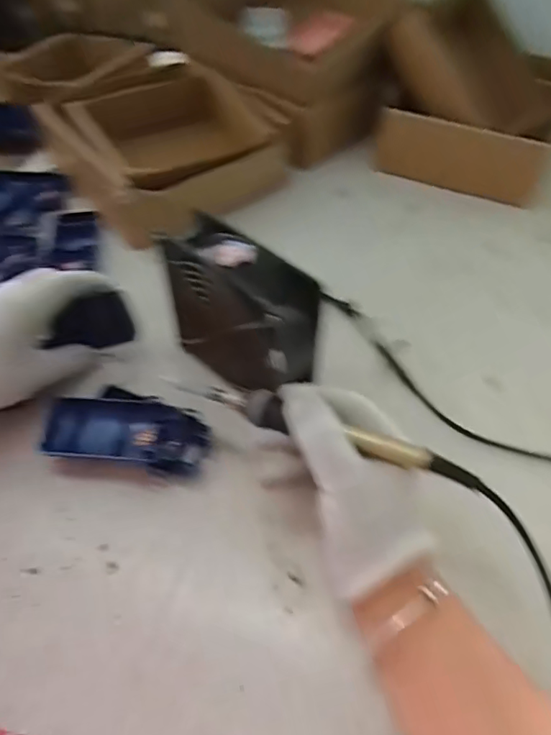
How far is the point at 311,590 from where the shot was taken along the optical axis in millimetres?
346

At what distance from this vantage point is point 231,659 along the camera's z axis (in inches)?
12.70

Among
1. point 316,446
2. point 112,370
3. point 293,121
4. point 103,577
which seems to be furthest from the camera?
point 293,121

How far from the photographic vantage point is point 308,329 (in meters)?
0.38

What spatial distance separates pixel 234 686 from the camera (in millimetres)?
315

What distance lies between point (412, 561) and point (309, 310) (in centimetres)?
16.4

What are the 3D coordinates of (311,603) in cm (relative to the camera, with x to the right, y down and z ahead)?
(2.2, 14.5, 34.1)

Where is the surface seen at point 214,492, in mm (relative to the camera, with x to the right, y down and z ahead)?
(-42, 87, 385)

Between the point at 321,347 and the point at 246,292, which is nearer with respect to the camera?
the point at 246,292

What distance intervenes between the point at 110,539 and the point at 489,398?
300 millimetres

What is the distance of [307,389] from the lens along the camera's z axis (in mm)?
333

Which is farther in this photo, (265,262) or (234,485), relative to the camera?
(234,485)

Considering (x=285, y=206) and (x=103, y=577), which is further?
(x=285, y=206)

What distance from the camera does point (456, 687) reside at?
0.29 metres

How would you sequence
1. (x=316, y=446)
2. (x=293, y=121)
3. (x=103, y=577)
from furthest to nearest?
(x=293, y=121) > (x=103, y=577) > (x=316, y=446)

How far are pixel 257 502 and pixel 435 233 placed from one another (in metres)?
0.33

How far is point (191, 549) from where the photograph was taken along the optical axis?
1.185ft

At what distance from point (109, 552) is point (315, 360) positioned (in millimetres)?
186

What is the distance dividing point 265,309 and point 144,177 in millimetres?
229

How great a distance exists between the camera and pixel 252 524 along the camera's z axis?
371 millimetres

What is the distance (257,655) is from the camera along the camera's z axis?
32.4 cm

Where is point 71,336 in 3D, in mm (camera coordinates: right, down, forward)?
(-159, -24, 434)

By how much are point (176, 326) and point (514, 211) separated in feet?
1.22
